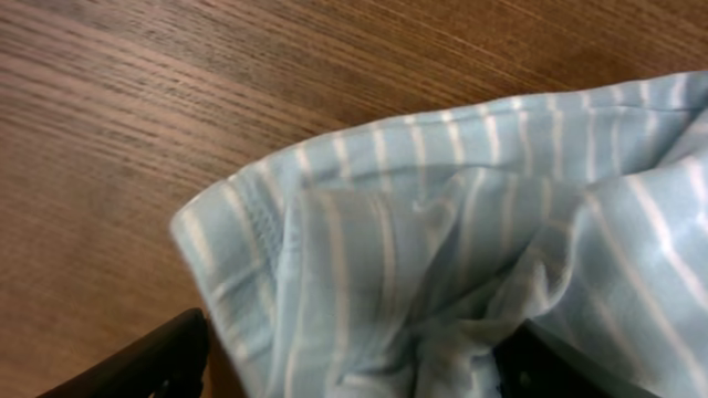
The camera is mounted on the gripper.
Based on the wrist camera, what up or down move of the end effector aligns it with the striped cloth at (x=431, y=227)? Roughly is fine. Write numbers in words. two centimetres up
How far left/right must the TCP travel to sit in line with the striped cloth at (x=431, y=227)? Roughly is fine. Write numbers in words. two centimetres right
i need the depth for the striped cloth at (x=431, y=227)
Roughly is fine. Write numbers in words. ten centimetres
